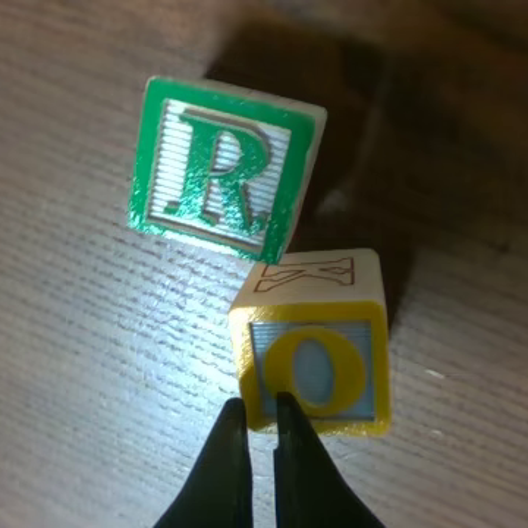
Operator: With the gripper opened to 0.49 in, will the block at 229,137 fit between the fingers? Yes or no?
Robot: no
